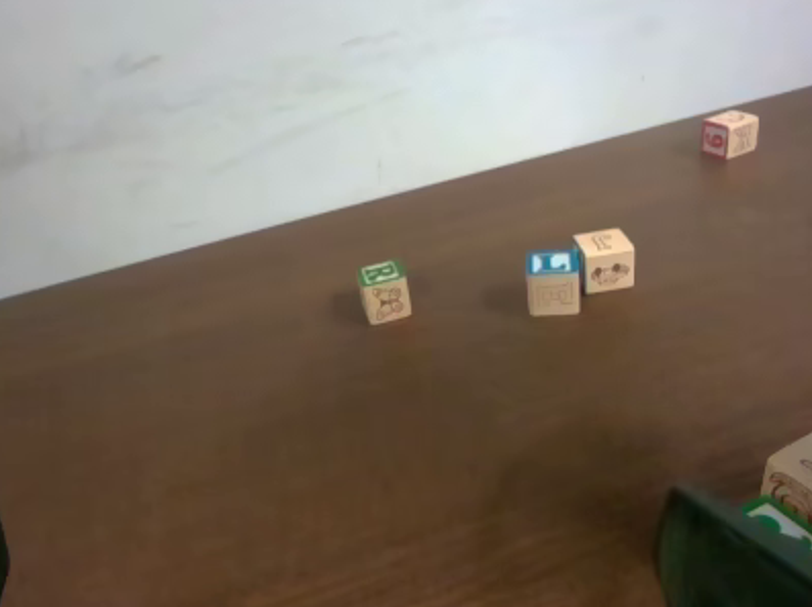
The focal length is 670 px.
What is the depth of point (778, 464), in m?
0.255
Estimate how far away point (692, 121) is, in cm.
64.6
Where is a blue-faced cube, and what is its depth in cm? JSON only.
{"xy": [549, 266], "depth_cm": 41.2}
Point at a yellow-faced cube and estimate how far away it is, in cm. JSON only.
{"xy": [604, 246], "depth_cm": 42.0}
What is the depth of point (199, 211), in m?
0.612
